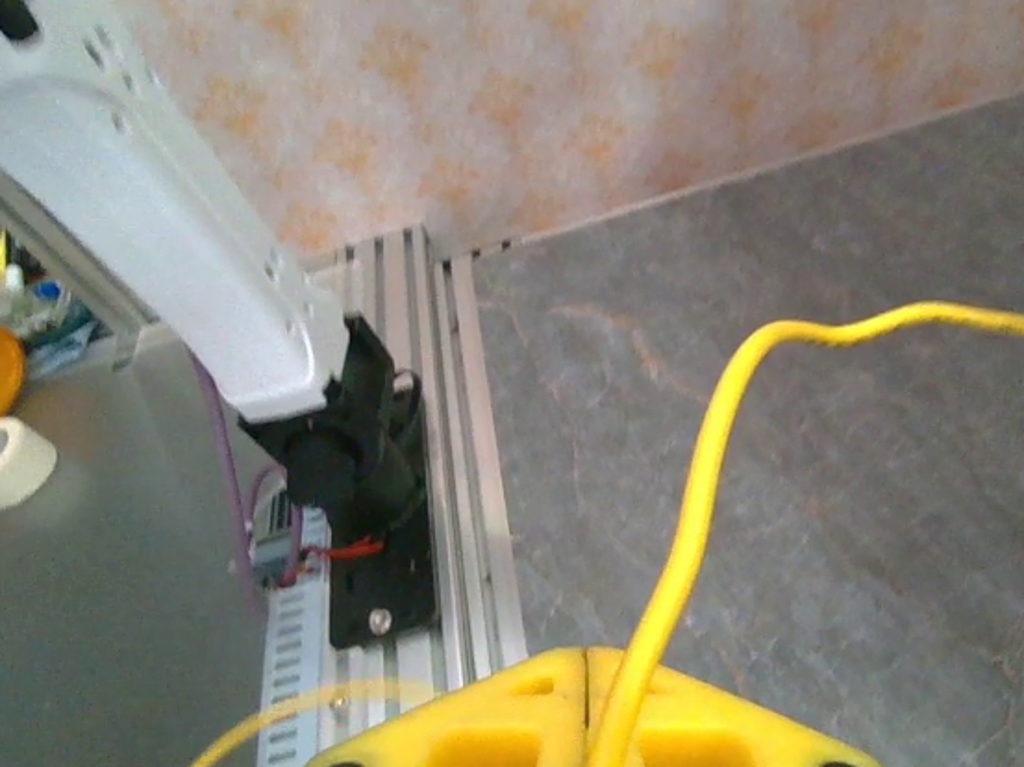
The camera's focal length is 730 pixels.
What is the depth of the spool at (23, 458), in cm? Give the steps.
Actual size ≈ 6.3 cm
Edge pixels: (23, 423), (23, 501)
Size in the image = 501 − 423 = 78 px
Depth = focal length × actual size ÷ size in the image = 730 × 6.3 ÷ 78 = 59.0 cm
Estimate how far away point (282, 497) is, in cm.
51.6
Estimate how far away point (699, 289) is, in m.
0.568
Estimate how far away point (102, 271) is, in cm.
62.8
